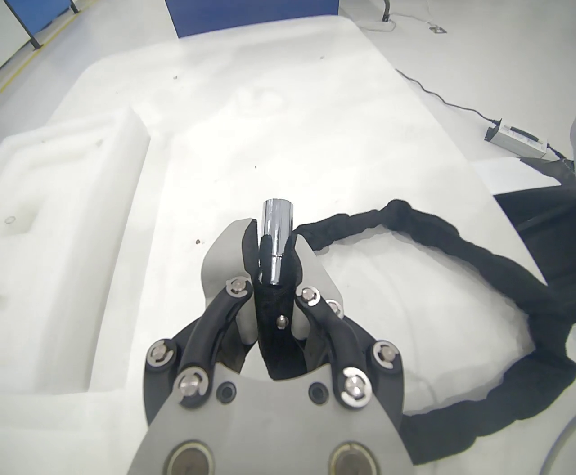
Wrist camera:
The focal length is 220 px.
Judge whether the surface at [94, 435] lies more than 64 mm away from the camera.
Yes.

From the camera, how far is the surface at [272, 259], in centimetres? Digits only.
11.5

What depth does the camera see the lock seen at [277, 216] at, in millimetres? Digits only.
128

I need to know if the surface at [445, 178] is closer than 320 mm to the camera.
Yes.

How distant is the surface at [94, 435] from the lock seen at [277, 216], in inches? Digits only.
7.9

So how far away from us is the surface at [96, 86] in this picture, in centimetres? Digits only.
39.2

